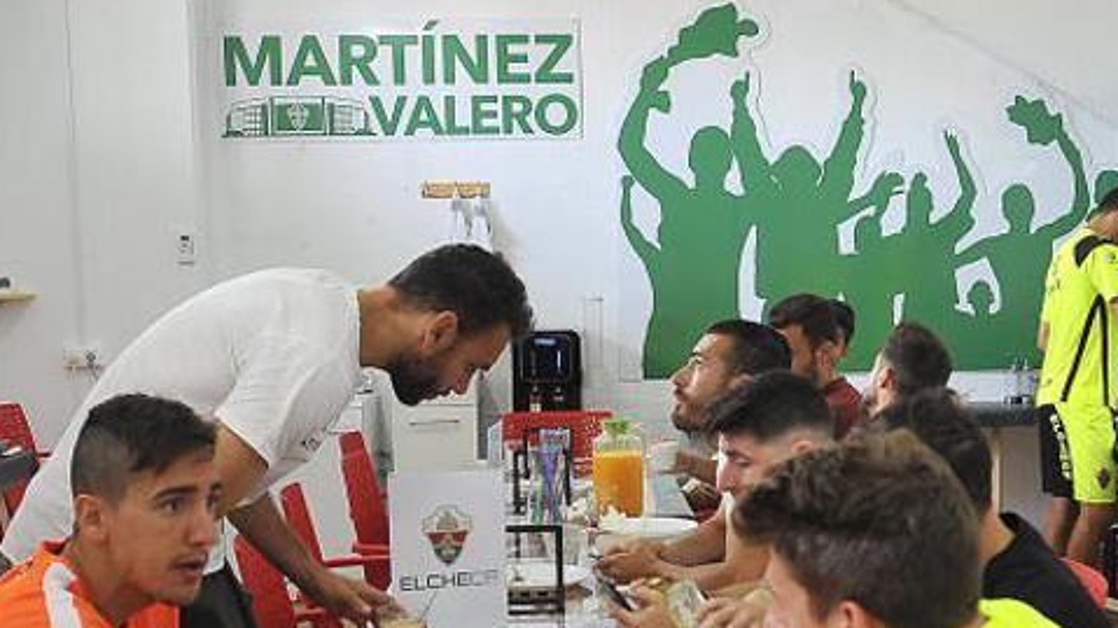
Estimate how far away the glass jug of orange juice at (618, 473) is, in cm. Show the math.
Opposite edges: (618, 417), (618, 514)
True size ≈ 27.8 cm
Size in the image = 514 - 417 = 97 px
Focal length ≈ 1600 px
Depth = focal length · true size / size in the image = 1600 · 27.8 / 97 = 458.6 cm
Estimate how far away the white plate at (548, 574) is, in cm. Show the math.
Opposite edges: (505, 574), (590, 572)
True size ≈ 19.3 cm
Size in the image = √((590 - 505)² + (574 - 572)²) = 85 px
Depth = focal length · true size / size in the image = 1600 · 19.3 / 85 = 363.3 cm
